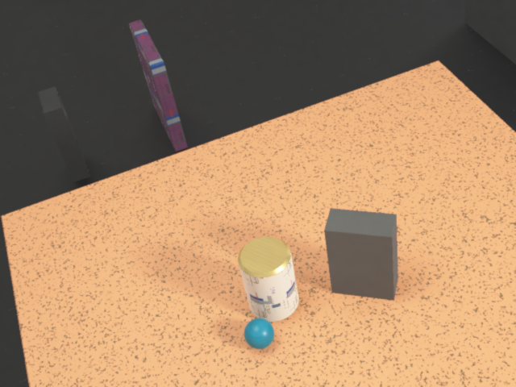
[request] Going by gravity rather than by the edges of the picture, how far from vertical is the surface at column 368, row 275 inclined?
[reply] 0°.
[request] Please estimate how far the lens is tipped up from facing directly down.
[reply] 47°.
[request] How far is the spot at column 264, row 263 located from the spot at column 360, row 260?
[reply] 134 millimetres.
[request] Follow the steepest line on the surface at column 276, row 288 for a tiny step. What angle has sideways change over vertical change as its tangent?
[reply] 0°.
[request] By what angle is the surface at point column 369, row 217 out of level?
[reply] 0°.
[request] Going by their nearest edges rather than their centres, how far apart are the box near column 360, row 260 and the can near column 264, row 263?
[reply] 50 millimetres.
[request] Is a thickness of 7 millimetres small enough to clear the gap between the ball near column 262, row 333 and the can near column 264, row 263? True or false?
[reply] True.
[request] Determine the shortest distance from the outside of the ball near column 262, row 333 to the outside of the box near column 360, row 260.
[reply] 109 millimetres.
